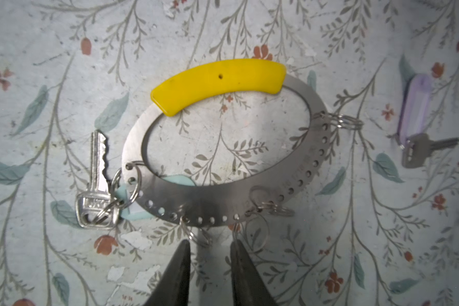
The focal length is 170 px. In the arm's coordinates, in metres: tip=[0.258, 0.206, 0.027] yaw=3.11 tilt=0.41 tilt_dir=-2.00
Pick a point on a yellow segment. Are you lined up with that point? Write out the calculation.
Yellow segment: at (218, 81)
Going straight down, the gripper lands at: (205, 230)
Error right in the picture ~ 0.008 m
Error up in the picture ~ 0.088 m
Picture right, in the arm's axes = (cos(yaw), sin(yaw)) = (cos(3.11), sin(3.11)) = (-1.000, 0.032)
Picture up, in the arm's axes = (-sin(yaw), cos(yaw)) = (-0.032, -1.000)
Move = error right * picture right + error up * picture up = 0.008 * (-1.000, 0.032) + 0.088 * (-0.032, -1.000) = (-0.011, -0.088) m
New position = tip + move = (0.258, 0.206) + (-0.011, -0.088) = (0.247, 0.118) m
Distance to move = sqrt((-0.011)**2 + (-0.088)**2) = 0.089 m
Lined up (within 0.02 m)? 0.089 >= 0.02, so no
